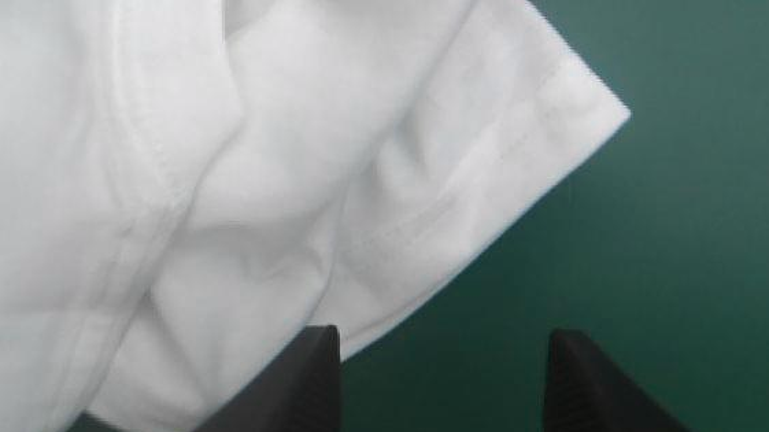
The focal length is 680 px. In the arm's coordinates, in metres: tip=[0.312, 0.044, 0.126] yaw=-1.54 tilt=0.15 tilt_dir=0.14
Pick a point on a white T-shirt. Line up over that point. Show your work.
White T-shirt: pixel (280, 110)
Where the gripper would land: (443, 291)
Gap right in the picture ≈ -0.039 m
Gap up in the picture ≈ 0.043 m
Picture right, in the arm's axes = (cos(yaw), sin(yaw)) = (cos(-1.54), sin(-1.54)) = (0.031, -1.000)
Picture up, in the arm's axes = (-sin(yaw), cos(yaw)) = (1.000, 0.031)
Move = gap right · picture right + gap up · picture up = -0.039 · (0.031, -1.000) + 0.043 · (1.000, 0.031) = (0.042, 0.040) m
Target = tip + move = (0.312, 0.044) + (0.042, 0.040) = (0.354, 0.084) m
Length of the move = √(0.042² + 0.040²) = 0.058 m
Lined up already (within 0.02 m)? 0.058 ≥ 0.02, so no
